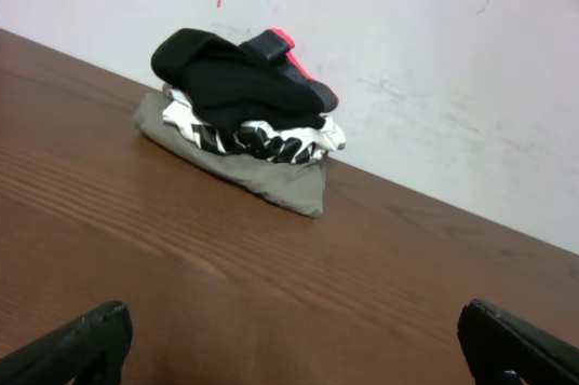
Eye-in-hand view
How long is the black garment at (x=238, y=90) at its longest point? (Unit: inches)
It's 7.6 inches long.

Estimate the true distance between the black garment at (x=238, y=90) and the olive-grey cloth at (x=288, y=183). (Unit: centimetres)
Close to 12.7 centimetres.

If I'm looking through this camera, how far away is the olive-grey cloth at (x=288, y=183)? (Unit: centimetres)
Close to 43.4 centimetres.

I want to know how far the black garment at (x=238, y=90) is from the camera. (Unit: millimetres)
It's about 414 millimetres away.

